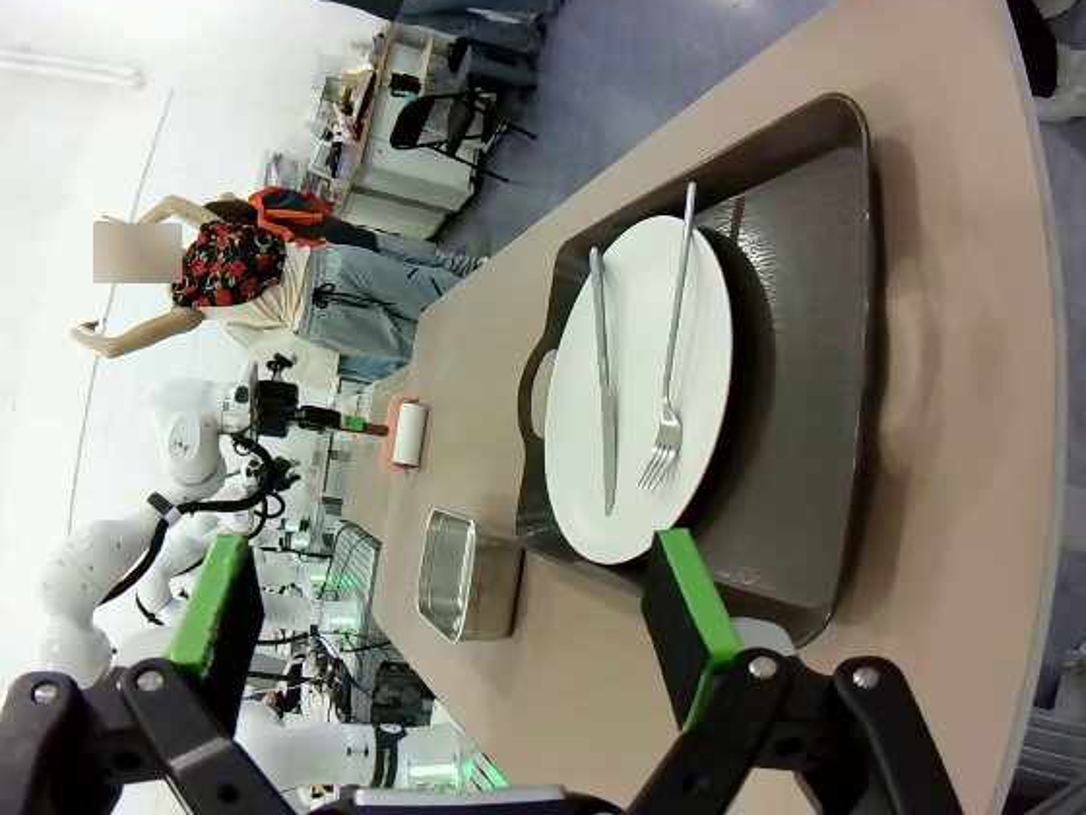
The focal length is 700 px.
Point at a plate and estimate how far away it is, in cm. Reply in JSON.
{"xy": [640, 262], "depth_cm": 52.5}
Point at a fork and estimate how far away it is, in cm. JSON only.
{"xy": [666, 451], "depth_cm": 45.3}
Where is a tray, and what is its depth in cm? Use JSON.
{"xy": [790, 195], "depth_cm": 39.0}
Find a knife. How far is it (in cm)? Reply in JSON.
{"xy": [596, 266], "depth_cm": 57.8}
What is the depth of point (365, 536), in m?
2.44
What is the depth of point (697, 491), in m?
0.43
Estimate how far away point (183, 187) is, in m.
4.05
